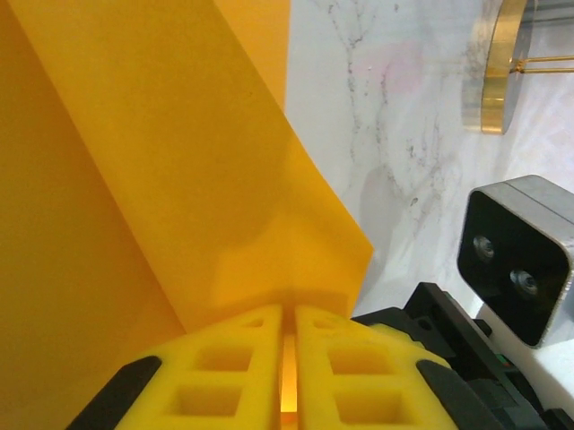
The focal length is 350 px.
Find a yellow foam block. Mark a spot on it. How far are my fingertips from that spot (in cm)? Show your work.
Where the fingertips would meet: pixel (289, 322), depth ≈ 9.5 cm
Yellow foam block: pixel (239, 227), depth ≈ 8.2 cm
Ahead = object depth − fingertip depth = 8.2 − 9.5 = -1.3 cm
Right of the fingertips ≈ -1.2 cm
Down from the fingertips ≈ -2.6 cm
Distance = √(ahead² + right² + down²) = √((-1.3)² + (-1.2)² + (-2.6)²) = 3.1 cm
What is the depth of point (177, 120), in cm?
6.8
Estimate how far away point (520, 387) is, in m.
0.126
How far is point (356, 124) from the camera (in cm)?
15.3
